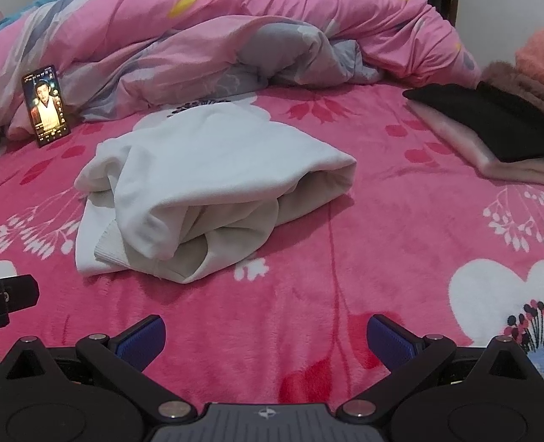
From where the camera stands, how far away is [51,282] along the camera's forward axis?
0.779ft

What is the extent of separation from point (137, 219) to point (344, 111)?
0.450m

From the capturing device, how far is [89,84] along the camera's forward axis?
19.93 inches

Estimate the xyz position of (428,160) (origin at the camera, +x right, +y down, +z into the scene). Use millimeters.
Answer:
(226, -90, 415)

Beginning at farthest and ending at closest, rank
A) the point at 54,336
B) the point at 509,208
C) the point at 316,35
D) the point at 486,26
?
1. the point at 486,26
2. the point at 316,35
3. the point at 509,208
4. the point at 54,336

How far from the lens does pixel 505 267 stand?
0.251 m

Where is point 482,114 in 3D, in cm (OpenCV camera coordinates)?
(35.1, -18.4, 42.3)

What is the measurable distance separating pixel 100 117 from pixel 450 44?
0.813 metres

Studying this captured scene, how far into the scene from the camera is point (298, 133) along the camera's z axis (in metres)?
0.319

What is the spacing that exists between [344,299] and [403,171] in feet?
0.740

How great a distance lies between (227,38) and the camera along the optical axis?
19.33 inches

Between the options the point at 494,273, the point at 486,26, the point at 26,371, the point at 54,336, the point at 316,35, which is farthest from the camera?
the point at 486,26

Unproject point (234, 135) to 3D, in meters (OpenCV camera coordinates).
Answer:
(-0.039, -0.090, 0.323)

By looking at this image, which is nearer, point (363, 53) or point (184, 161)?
point (184, 161)

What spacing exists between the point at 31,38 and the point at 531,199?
90.4 cm

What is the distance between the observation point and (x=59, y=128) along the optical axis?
50.4cm

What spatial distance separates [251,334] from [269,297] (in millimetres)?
34

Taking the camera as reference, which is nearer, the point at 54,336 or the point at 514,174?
the point at 54,336

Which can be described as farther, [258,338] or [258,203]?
[258,203]

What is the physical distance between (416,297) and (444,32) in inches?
28.54

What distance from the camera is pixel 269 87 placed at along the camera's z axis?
624mm

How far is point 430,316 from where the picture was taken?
214mm

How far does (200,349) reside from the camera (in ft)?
0.649
